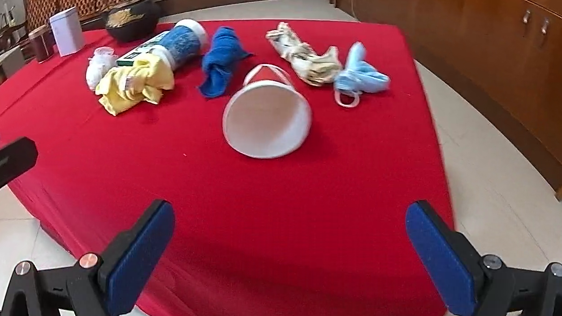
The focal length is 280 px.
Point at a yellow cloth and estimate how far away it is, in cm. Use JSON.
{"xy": [124, 87], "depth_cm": 30.1}
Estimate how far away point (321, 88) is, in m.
0.331
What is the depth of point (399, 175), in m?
0.215
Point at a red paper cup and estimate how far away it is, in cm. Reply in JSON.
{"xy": [268, 117], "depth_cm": 22.9}
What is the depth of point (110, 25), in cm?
52.2
